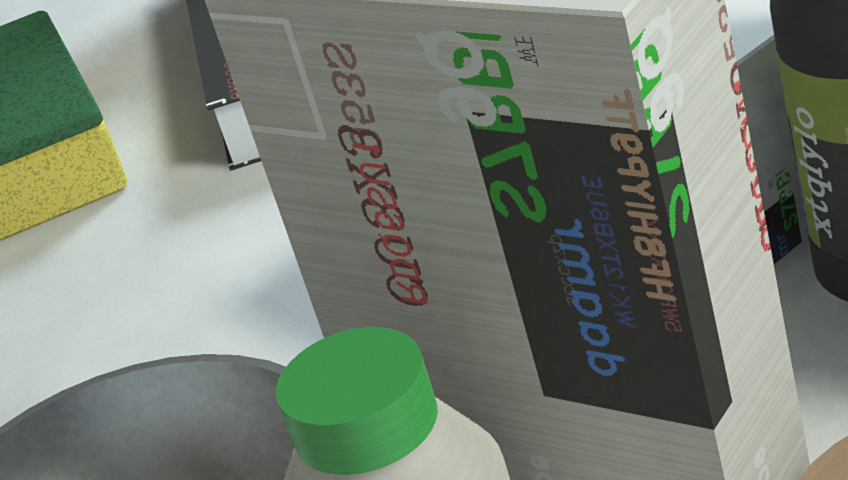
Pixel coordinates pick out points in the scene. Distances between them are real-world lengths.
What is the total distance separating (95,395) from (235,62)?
5.33 inches

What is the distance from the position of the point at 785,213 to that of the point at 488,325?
0.153 metres

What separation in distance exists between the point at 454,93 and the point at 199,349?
22.4 cm

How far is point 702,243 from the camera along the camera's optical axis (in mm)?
379

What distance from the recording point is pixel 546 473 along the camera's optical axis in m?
0.434

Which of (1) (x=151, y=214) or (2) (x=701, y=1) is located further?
(1) (x=151, y=214)

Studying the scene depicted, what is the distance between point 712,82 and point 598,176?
0.030 m

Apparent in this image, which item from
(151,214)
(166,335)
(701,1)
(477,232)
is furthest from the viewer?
(151,214)

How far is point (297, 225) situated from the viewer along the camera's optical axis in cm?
42.8

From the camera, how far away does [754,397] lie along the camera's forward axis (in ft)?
1.344

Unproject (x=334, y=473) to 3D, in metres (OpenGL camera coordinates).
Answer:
(-0.018, -0.046, -0.372)

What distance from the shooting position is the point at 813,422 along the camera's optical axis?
1.582ft

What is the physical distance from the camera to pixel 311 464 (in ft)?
1.230

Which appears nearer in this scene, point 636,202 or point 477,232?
point 636,202

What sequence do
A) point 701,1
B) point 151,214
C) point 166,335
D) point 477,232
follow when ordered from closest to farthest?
point 701,1 → point 477,232 → point 166,335 → point 151,214

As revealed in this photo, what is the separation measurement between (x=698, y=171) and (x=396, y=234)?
0.072 metres

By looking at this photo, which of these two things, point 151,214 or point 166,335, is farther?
point 151,214

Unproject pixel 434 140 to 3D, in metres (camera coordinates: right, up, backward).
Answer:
(0.002, 0.020, -0.387)

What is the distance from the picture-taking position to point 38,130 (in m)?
0.650

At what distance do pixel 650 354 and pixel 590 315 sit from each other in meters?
0.015

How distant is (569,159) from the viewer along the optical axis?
1.214ft

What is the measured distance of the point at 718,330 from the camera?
39.0 cm

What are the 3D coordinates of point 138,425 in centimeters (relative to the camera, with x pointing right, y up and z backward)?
(-7.7, -5.0, -50.9)
